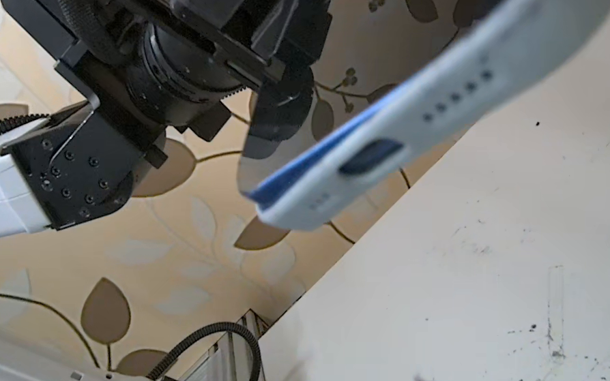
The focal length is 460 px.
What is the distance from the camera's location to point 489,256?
0.476 metres

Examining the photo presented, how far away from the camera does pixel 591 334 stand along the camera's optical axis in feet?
1.154

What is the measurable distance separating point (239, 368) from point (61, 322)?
27.1 cm

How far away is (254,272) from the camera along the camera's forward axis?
738 millimetres

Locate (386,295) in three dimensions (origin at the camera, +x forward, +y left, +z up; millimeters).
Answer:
(549, -97, -113)

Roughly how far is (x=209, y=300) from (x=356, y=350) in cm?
29.6

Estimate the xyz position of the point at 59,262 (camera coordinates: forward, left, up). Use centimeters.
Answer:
(66.6, 34.8, -9.3)

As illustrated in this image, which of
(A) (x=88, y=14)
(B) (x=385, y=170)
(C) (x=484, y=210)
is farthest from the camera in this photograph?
(C) (x=484, y=210)

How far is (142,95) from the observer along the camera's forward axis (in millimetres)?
244

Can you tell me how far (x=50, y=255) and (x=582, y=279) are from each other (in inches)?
25.57

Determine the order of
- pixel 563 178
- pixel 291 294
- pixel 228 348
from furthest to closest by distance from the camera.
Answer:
pixel 291 294, pixel 228 348, pixel 563 178

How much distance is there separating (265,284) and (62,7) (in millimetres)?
565

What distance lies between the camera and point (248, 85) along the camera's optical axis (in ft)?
0.687

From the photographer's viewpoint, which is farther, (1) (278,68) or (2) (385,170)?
(1) (278,68)

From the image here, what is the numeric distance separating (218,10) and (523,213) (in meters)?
0.410

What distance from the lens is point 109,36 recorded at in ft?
0.766

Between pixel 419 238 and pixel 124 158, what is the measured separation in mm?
403

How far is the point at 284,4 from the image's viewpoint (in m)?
0.174

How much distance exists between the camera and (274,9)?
0.181 meters

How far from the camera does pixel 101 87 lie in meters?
0.254

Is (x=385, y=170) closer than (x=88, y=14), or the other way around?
(x=385, y=170)

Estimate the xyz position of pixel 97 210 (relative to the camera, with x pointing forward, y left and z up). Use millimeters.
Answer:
(281, 125, -10)
